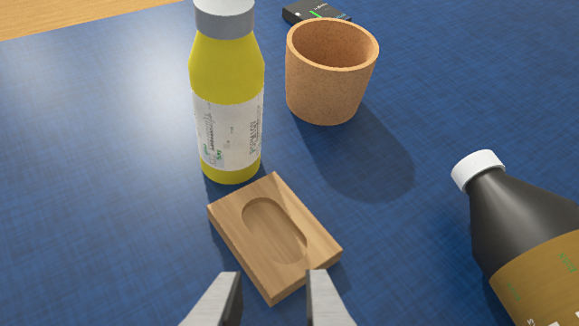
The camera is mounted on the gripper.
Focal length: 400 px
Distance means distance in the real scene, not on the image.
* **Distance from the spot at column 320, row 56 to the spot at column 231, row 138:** 5.6 in
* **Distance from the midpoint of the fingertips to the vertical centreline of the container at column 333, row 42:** 8.3 in
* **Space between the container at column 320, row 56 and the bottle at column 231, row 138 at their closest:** 1.8 in
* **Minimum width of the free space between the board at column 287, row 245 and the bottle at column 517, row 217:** 2.9 in
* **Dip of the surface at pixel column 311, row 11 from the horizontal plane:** 0°
